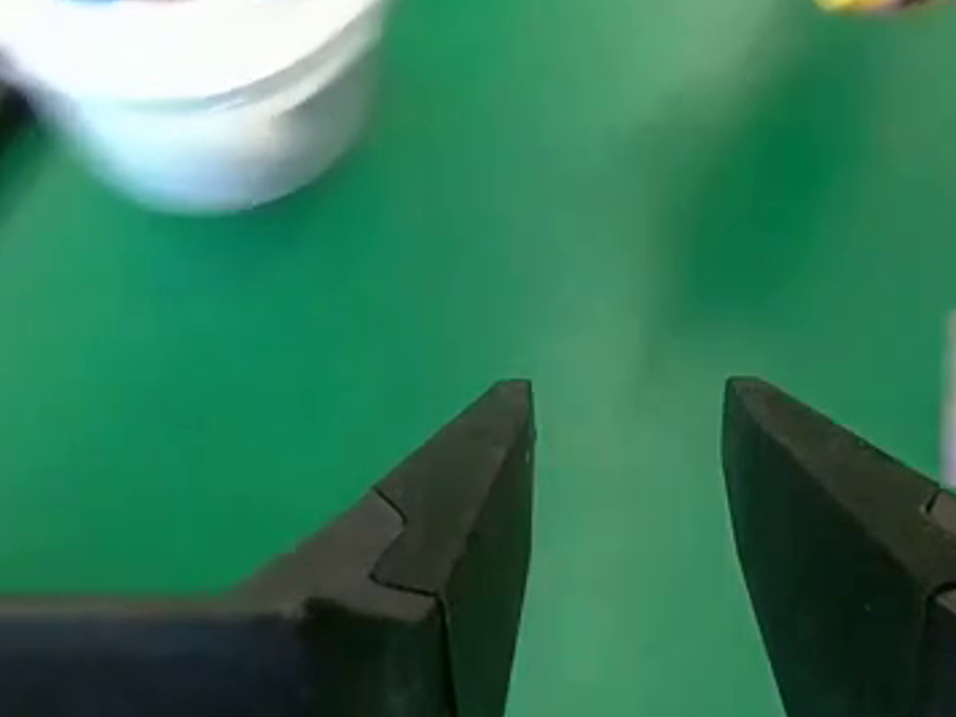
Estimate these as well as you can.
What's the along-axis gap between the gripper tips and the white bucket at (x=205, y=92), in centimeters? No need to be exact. I'd say 16 centimeters.
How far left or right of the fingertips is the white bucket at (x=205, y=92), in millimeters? It comes to 113 millimeters left.
